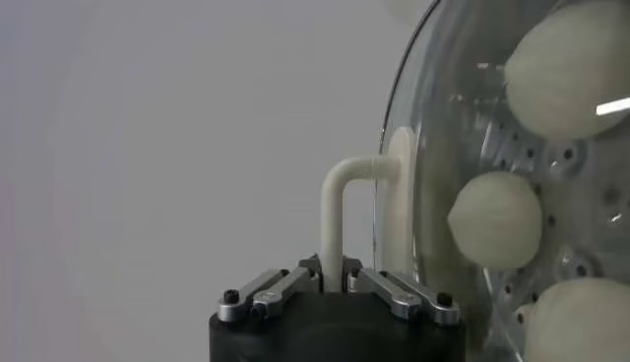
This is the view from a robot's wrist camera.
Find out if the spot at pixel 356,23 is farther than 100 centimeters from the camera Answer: No
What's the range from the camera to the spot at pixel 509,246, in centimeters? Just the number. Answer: 21.9
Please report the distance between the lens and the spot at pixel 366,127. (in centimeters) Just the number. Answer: 53.3
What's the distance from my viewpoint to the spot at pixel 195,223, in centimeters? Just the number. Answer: 49.2
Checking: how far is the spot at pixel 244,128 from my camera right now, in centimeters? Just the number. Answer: 51.4
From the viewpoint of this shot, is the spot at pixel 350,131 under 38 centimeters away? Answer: No
